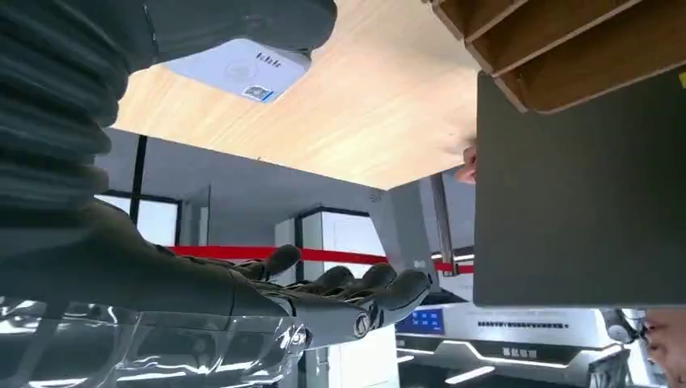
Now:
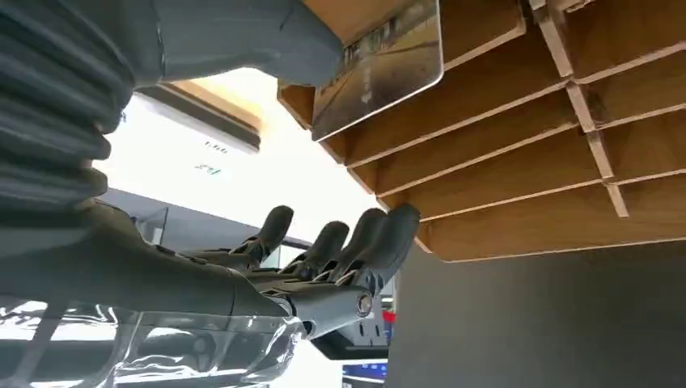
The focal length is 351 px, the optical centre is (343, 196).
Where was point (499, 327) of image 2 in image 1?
[603, 196]
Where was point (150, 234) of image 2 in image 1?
[197, 213]
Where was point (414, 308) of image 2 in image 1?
[497, 199]
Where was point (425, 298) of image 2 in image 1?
[509, 187]
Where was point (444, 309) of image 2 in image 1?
[533, 193]
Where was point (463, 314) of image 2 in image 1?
[556, 193]
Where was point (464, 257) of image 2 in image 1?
[571, 100]
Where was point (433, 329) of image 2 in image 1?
[522, 214]
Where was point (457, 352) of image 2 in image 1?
[555, 230]
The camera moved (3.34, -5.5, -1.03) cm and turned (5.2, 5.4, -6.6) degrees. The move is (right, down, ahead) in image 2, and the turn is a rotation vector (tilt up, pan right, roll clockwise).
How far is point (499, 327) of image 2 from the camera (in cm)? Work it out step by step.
Match in image 1: (603, 196)
Lens distortion: small
With the camera's turn undone = (603, 196) rotated by (-5.2, -5.4, 6.6) degrees = (553, 253)
Parallax in y = 253 - 327 = -74 px
Pixels from centre = 253 - 196 = 57 px
Depth = (focal length * move down - pixels from centre * move ahead) / parallax = (351 * (-5.5) - 57 * (-1.03)) / (-74) = (-1930.5 - (-58.71)) / (-74) = -1871.79 / (-74) = 25.3 cm
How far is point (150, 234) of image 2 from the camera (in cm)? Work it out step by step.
Match in image 1: (197, 213)
Lens distortion: small
With the camera's turn undone = (197, 213) rotated by (-5.2, -5.4, 6.6) degrees = (152, 227)
Parallax in y = 227 - 234 = -7 px, too small to triangulate
Depth: about 264.3 cm
